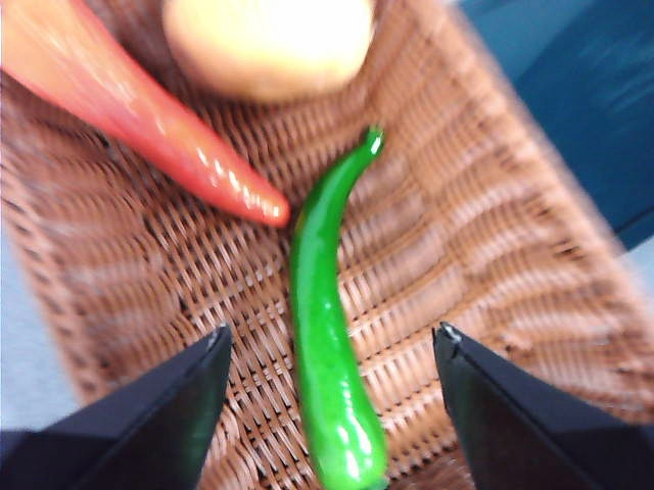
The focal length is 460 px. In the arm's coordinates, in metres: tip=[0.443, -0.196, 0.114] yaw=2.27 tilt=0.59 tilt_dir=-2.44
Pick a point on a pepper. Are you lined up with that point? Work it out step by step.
Pepper: at (329, 352)
Where the gripper would land: (335, 345)
Gap right in the image ≈ -0.003 m
Gap up in the image ≈ -0.003 m
Image right, in the arm's axes = (cos(yaw), sin(yaw)) = (cos(2.27), sin(2.27)) = (-0.644, 0.765)
Image up, in the arm's axes = (-sin(yaw), cos(yaw)) = (-0.765, -0.644)
Move = gap right × image right + gap up × image up = -0.003 × (-0.644, 0.765) + (-0.003) × (-0.765, -0.644) = (0.004, 0.000) m
Goal = tip + move = (0.443, -0.196) + (0.004, 0.000) = (0.447, -0.196) m
Distance to move = √(0.004² + 0.000²) = 0.004 m
Lined up (within 0.02 m)? 0.004 < 0.02, so yes
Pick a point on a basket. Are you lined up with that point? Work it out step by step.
Basket: at (480, 307)
Where the gripper would land: (335, 345)
Gap right in the image ≈ 0.072 m
Gap up in the image ≈ 0.019 m
Image right, in the arm's axes = (cos(yaw), sin(yaw)) = (cos(2.27), sin(2.27)) = (-0.644, 0.765)
Image up, in the arm's axes = (-sin(yaw), cos(yaw)) = (-0.765, -0.644)
Move = gap right × image right + gap up × image up = 0.072 × (-0.644, 0.765) + 0.019 × (-0.765, -0.644) = (-0.061, 0.043) m
Goal = tip + move = (0.443, -0.196) + (-0.061, 0.043) = (0.382, -0.153) m
Distance to move = √((-0.061)² + 0.043²) = 0.075 m
Lined up (within 0.02 m)? 0.075 ≥ 0.02, so no
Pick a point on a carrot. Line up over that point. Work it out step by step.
Carrot: at (154, 113)
Where the gripper would land: (335, 345)
Gap right in the image ≈ -0.077 m
Gap up in the image ≈ 0.098 m
Image right, in the arm's axes = (cos(yaw), sin(yaw)) = (cos(2.27), sin(2.27)) = (-0.644, 0.765)
Image up, in the arm's axes = (-sin(yaw), cos(yaw)) = (-0.765, -0.644)
Move = gap right × image right + gap up × image up = -0.077 × (-0.644, 0.765) + 0.098 × (-0.765, -0.644) = (-0.025, -0.122) m
Goal = tip + move = (0.443, -0.196) + (-0.025, -0.122) = (0.418, -0.318) m
Distance to move = √((-0.025)² + (-0.122)²) = 0.125 m
Lined up to begin with (within 0.02 m)? 0.125 ≥ 0.02, so no
